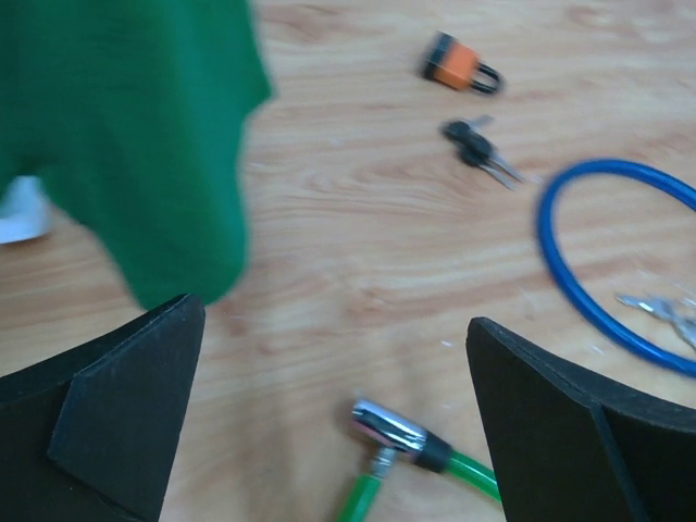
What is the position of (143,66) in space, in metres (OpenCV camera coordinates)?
(-0.048, -0.046, 0.109)

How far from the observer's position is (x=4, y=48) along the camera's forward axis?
12.8 cm

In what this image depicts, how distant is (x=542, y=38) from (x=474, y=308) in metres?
0.321

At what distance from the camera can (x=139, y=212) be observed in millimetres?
150

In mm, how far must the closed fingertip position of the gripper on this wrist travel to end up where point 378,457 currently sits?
134

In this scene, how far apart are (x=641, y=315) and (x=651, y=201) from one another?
113 mm

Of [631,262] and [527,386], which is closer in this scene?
[527,386]

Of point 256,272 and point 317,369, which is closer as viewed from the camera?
point 317,369

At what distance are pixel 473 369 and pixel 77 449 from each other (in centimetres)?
10.5

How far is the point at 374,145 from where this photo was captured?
14.67 inches

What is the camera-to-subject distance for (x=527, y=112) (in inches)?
16.57

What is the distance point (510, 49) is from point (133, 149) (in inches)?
17.10

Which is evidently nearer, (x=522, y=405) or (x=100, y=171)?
(x=522, y=405)

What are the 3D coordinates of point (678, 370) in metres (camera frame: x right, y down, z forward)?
(0.219, 0.073, 0.316)

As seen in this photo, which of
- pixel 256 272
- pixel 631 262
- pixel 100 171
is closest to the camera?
pixel 100 171

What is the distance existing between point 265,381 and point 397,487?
0.308ft

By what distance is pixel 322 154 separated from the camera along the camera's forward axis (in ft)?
1.177

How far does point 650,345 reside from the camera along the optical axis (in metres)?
0.316

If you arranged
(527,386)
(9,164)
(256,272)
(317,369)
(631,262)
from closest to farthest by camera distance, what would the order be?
(527,386) → (9,164) → (317,369) → (256,272) → (631,262)

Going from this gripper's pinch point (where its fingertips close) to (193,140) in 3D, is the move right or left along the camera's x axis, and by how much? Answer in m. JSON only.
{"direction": "left", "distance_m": 0.038}

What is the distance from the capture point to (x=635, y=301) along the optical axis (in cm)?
34.2

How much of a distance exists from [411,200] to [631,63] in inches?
12.37

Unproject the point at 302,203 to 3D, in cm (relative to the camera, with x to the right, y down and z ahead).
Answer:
(-3.2, -4.1, 33.5)

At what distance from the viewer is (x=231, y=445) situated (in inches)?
9.93

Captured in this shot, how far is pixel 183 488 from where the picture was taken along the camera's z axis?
238mm

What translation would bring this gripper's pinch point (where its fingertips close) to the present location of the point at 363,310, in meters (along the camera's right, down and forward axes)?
(0.016, 0.012, 0.155)

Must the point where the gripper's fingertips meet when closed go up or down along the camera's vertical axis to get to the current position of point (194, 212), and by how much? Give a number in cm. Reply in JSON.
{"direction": "up", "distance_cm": 3.6}
